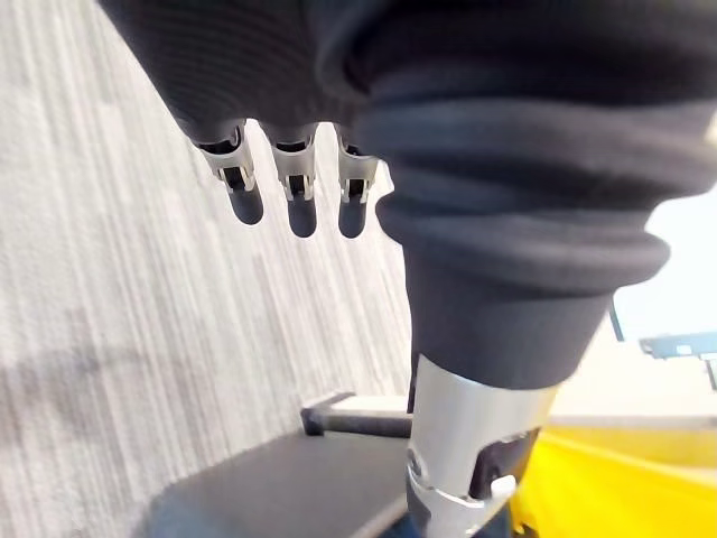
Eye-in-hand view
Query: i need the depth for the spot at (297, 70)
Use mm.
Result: Around 64 mm.
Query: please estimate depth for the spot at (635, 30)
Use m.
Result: 0.041 m from the camera.
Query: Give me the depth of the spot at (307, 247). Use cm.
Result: About 71.7 cm.
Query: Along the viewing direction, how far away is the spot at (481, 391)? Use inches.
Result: About 2.4 in.
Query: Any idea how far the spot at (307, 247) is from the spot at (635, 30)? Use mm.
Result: I'd say 695 mm.
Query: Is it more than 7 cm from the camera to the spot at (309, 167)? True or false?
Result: True
